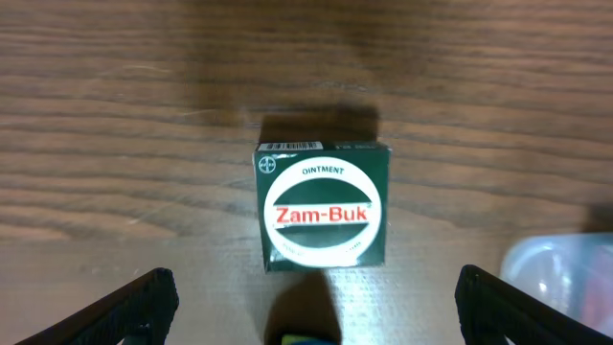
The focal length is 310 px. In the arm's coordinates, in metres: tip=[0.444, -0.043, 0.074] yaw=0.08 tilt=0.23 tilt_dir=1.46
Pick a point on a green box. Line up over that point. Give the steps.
Green box: at (322, 180)
Going straight down, the gripper lands at: (301, 217)
Gap right in the image ~ 0.009 m
Gap up in the image ~ 0.018 m
Image right, in the arm's axes = (cos(yaw), sin(yaw)) = (cos(0.08), sin(0.08)) = (0.997, 0.080)
Image up, in the arm's axes = (-sin(yaw), cos(yaw)) = (-0.080, 0.997)
Move = gap right * image right + gap up * image up = 0.009 * (0.997, 0.080) + 0.018 * (-0.080, 0.997) = (0.008, 0.019) m
Goal = tip + move = (0.444, -0.043) + (0.008, 0.019) = (0.452, -0.024) m
Length of the move = sqrt(0.008**2 + 0.019**2) = 0.021 m
Lined up already (within 0.02 m)? 0.021 >= 0.02, so no
